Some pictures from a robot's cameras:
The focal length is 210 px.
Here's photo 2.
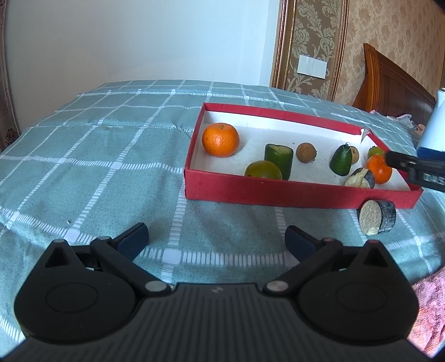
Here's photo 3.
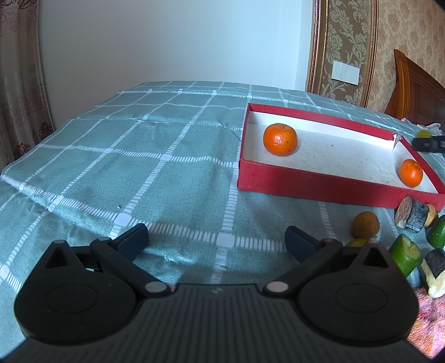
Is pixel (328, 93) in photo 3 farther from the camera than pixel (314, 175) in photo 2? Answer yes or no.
yes

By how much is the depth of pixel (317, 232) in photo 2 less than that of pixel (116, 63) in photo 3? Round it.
0.55m

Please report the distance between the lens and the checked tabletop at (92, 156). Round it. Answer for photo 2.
about 0.23m

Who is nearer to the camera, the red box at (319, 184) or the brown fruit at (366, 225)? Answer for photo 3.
the brown fruit

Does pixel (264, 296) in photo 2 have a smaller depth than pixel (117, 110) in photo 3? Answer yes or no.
yes

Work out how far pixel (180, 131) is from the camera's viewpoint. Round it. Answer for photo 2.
about 0.30m

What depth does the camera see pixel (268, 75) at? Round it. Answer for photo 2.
about 0.79m

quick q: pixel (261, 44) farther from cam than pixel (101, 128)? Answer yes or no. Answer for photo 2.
yes

